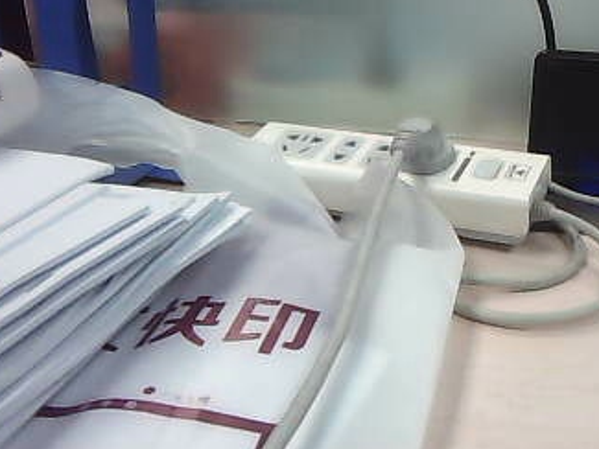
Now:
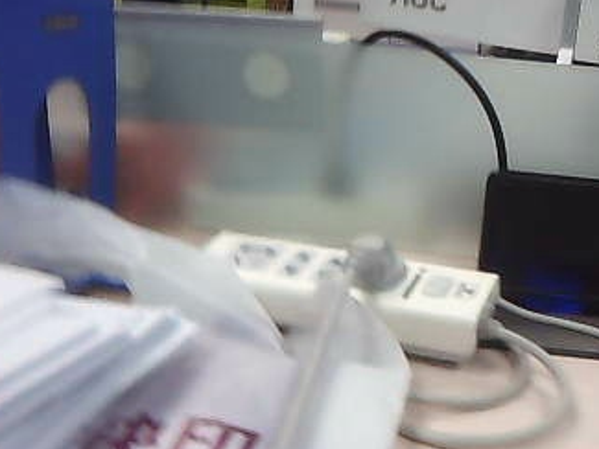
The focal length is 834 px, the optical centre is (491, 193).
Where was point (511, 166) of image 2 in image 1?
[559, 45]
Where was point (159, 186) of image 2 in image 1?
[204, 80]
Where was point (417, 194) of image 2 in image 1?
[463, 79]
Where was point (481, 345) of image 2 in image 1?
[535, 227]
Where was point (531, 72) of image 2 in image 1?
out of view
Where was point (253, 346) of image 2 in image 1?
[306, 230]
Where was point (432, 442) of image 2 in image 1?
[490, 321]
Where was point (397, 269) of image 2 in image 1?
[446, 152]
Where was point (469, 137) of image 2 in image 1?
[514, 16]
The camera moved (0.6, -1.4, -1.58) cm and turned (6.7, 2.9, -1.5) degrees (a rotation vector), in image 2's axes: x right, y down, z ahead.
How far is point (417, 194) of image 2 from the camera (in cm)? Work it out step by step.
Match in image 1: (463, 79)
Lens distortion: small
With the camera's turn undone = (463, 79) rotated by (-6.7, -2.9, 1.5) degrees = (423, 176)
Shift in y = 176 - 194 = -18 px
Pixels from centre = 176 - 193 = -17 px
Depth = (focal length * move down - pixels from centre * move ahead) / shift = (834 * (-1.4) - (-17) * (-1.58)) / (-18) = (-1167.6 - 26.86) / (-18) = -1194.46 / (-18) = 66.4 cm
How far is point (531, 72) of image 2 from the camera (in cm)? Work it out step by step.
Match in image 1: out of view, so can't triangulate
Depth: about 62.4 cm
